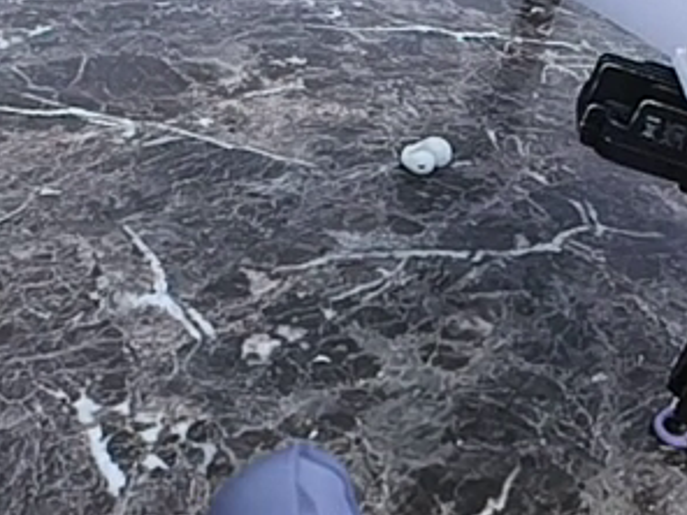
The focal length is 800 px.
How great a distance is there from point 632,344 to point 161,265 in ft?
0.660

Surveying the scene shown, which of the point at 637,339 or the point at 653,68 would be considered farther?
the point at 637,339

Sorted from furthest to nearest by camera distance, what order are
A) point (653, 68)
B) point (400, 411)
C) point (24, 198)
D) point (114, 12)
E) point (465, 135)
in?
point (114, 12) → point (465, 135) → point (24, 198) → point (400, 411) → point (653, 68)

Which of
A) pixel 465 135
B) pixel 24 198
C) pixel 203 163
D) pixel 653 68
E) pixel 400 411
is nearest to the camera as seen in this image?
pixel 653 68

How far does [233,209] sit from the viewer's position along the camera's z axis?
34.2cm

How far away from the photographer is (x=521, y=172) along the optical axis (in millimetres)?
436

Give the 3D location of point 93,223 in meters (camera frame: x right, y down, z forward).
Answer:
(-0.101, -0.015, 0.312)

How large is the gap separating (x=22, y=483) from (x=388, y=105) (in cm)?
31.8

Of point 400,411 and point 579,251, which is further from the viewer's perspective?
point 579,251

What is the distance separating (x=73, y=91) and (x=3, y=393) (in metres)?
0.208

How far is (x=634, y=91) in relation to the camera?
20.2 cm

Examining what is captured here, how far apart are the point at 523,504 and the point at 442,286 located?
0.364 feet

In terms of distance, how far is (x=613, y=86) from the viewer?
205mm

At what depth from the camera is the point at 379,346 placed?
29.2 cm

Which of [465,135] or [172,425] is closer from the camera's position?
[172,425]

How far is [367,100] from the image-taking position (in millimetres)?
460

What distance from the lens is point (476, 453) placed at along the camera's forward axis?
10.23 inches

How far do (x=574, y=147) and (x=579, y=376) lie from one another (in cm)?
22.0

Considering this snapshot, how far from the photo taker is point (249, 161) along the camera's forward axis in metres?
0.377

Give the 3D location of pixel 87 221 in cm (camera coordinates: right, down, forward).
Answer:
(-10.4, -1.6, 31.2)

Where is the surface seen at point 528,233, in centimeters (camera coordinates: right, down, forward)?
(9.0, -1.3, 38.4)

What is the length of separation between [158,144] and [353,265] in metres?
0.116

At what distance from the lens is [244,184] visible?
0.360 meters
